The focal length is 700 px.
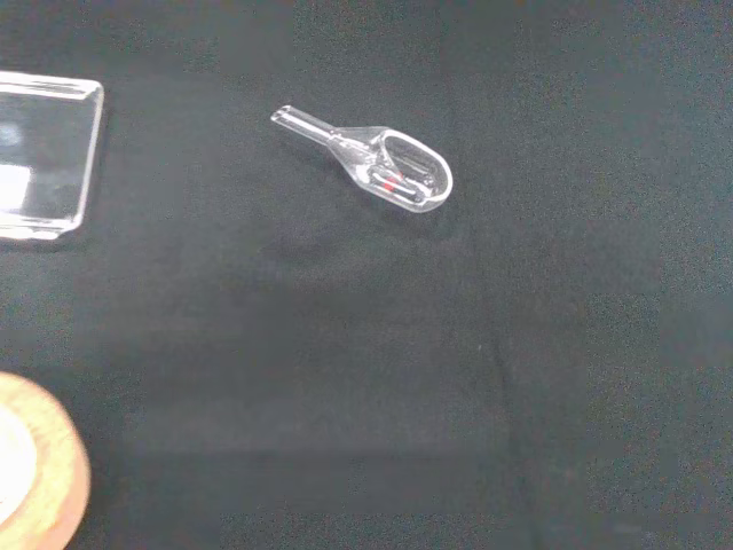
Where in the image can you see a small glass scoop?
[391,170]

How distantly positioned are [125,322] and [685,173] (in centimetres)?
35.2

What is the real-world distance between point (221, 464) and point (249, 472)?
1.2cm

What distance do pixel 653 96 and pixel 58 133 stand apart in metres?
0.382

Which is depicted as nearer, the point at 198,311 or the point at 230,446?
the point at 230,446

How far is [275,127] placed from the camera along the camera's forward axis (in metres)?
0.402

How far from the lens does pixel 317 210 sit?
37.7 centimetres

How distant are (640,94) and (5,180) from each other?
0.400 metres

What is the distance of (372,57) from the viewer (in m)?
0.451

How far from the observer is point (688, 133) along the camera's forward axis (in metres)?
0.476

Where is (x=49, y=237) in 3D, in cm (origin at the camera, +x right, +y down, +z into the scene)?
(-15.2, -1.8, 33.6)

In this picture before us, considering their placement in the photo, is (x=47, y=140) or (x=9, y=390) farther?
(x=47, y=140)

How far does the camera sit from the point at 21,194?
0.345 metres

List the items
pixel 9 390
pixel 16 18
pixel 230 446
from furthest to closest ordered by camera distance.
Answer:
pixel 16 18, pixel 230 446, pixel 9 390

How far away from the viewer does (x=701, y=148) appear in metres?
0.471

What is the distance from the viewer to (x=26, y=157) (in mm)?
357

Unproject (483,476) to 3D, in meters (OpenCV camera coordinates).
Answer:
(0.052, 0.091, 0.318)

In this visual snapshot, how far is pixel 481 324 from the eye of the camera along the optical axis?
36.1cm
